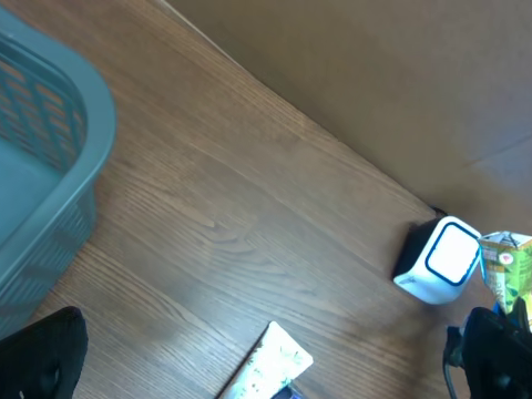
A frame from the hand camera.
Input: Which side would I find the grey plastic basket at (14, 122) on relative to my fingers, left or right? Answer in a sentence.
Output: Horizontally, the grey plastic basket is offset from the gripper to the left.
Input: Does reaching the green packet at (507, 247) mean moving the hand left or right? Answer in a sentence.
Output: For alignment with the green packet, the direction of travel is right.
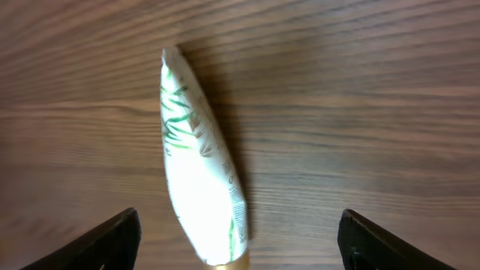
Input: Which side would I find the cream Pantene tube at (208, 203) on relative to my fingers, left or right? Answer in a sentence.
Output: Horizontally, the cream Pantene tube is offset from the gripper to the left.
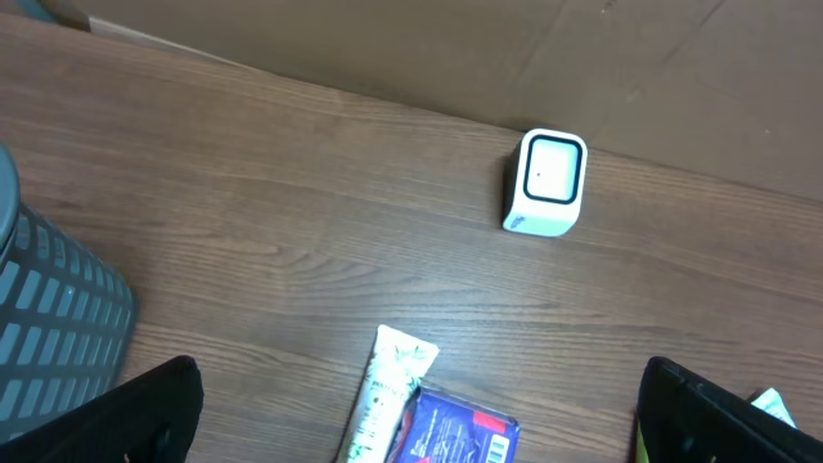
Input: Which side would I find the grey plastic basket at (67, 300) on relative to my fingers, left or right? Answer in a sentence.
Output: Horizontally, the grey plastic basket is offset from the gripper to the left.
